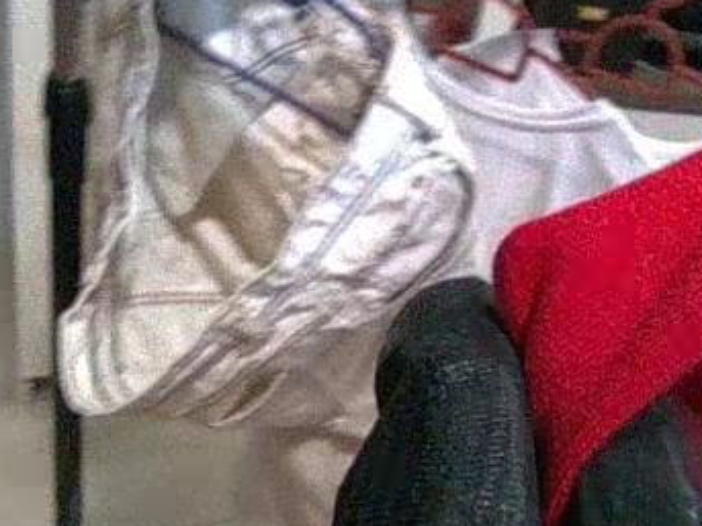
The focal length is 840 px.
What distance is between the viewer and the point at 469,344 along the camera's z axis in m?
0.07

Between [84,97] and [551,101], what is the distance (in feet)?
1.11

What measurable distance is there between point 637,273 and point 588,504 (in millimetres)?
21

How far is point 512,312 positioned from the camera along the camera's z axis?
0.08 meters

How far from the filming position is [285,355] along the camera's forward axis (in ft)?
1.86

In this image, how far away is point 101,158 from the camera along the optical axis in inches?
23.07

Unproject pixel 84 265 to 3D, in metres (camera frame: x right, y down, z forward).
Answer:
(-0.188, 0.001, 0.617)

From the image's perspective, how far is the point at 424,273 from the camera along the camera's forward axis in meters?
0.56

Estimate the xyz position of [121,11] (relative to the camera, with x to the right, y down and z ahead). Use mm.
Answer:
(-156, -174, 590)

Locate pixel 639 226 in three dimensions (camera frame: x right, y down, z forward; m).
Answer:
(0.027, -0.003, 0.074)

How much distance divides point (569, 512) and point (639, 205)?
0.03 metres

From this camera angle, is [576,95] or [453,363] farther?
[576,95]

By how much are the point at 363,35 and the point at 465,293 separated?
1.718ft

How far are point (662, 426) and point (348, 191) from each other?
468 millimetres

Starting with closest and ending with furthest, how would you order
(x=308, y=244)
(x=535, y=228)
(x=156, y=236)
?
(x=535, y=228), (x=308, y=244), (x=156, y=236)

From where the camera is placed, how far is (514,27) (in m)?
0.64

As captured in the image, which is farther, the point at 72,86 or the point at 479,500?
the point at 72,86

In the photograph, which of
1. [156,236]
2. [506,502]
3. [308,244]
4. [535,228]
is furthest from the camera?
[156,236]

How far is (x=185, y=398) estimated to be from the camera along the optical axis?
549 millimetres

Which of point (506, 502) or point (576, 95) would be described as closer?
point (506, 502)

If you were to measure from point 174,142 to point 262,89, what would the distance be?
8.6 centimetres

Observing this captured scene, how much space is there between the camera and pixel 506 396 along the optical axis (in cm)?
6.4

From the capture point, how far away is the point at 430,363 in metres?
0.07
